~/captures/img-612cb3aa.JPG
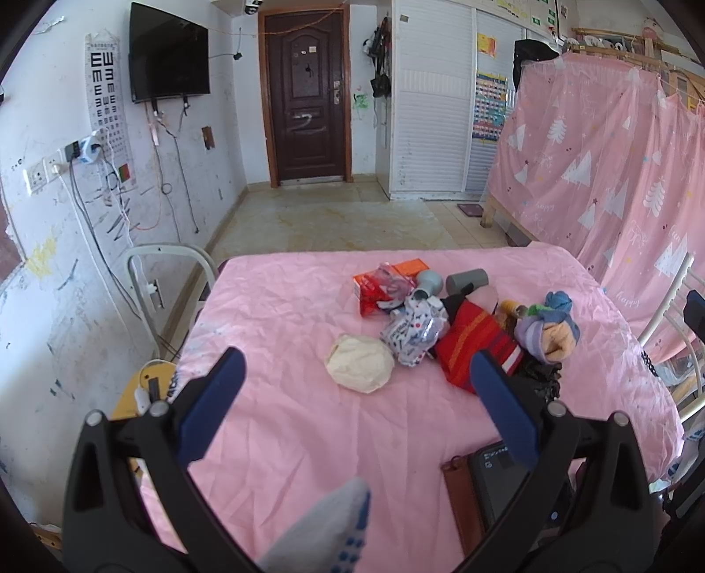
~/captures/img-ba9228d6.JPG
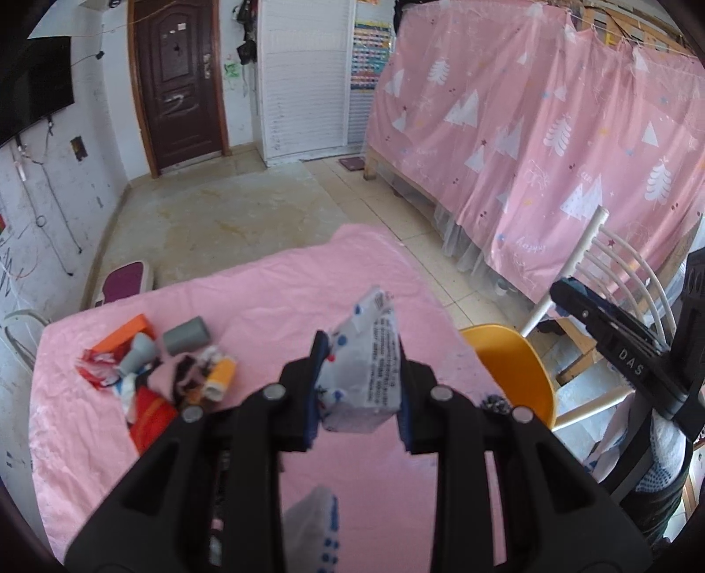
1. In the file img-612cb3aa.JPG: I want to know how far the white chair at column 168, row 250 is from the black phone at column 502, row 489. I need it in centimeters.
61.5 cm
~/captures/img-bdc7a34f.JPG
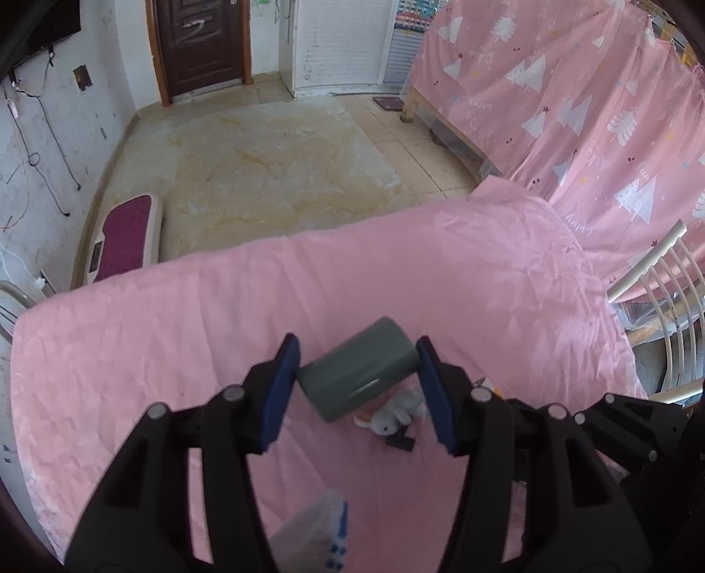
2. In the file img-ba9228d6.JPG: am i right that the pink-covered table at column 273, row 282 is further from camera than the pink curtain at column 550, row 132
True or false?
false
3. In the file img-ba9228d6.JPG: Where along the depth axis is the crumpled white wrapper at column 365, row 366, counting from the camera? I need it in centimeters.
9.3 cm
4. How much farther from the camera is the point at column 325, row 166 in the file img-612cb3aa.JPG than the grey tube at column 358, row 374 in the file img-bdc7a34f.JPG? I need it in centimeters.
269.3 cm
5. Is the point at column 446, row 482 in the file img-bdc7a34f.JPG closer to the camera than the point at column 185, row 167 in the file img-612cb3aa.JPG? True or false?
true
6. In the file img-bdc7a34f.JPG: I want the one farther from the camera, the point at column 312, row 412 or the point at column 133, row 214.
the point at column 133, row 214
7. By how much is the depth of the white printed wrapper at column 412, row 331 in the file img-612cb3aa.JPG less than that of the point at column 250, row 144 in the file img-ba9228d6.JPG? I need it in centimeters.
225.8 cm
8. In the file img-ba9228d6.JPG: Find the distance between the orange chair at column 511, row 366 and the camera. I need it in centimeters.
42.8 cm
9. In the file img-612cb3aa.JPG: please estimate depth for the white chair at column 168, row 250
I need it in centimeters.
45.2 cm
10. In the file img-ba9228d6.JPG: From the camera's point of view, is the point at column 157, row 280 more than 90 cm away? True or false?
true
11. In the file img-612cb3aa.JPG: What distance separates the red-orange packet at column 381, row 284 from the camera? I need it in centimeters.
26.1 cm
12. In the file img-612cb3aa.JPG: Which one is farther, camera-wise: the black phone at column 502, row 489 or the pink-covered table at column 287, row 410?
the pink-covered table
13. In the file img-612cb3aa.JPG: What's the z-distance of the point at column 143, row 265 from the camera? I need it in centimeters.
96.7 cm
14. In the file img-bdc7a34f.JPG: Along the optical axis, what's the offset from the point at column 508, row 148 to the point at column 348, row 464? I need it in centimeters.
-96.4 cm
